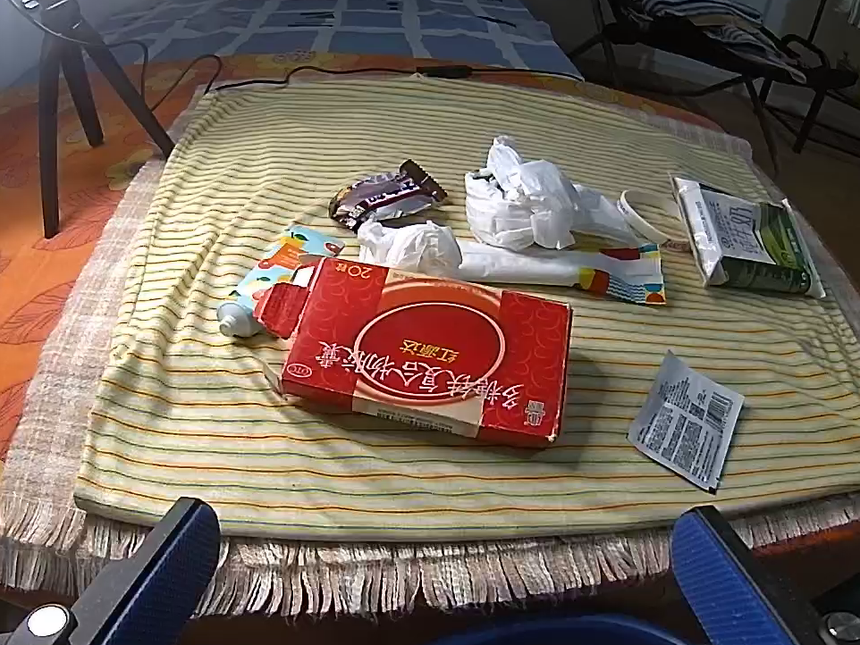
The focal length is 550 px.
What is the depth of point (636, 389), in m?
0.271
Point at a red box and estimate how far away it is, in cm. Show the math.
Location: (470, 361)
Edges: (262, 322), (565, 378)
Apparent size = √((565 - 262)² + (378 - 322)²) = 308 px
Actual size ≈ 14.2 cm
Depth = focal length × actual size / apparent size = 550 × 14.2 / 308 = 25.4 cm
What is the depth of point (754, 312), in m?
0.333
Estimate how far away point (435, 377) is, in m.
0.242
